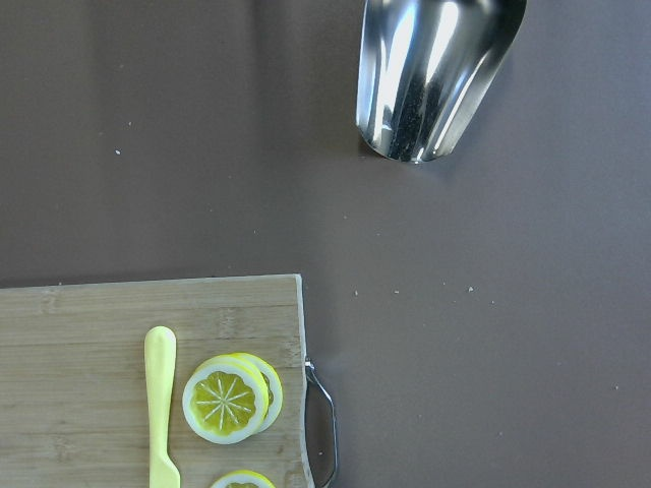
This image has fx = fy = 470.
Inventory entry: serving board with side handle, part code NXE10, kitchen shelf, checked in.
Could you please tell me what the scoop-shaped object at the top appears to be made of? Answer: Shiny metal
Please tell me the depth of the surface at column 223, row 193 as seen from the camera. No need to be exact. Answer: 350 mm
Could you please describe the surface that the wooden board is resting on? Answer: A plain, dark brownish-grey surface
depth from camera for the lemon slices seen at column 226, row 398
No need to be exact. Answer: 327 mm
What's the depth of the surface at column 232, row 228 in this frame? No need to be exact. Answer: 350 mm
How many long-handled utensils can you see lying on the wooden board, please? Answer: There is one long-handled utensil on the board.
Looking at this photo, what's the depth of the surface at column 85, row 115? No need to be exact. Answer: 356 mm
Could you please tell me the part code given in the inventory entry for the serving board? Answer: NXE10
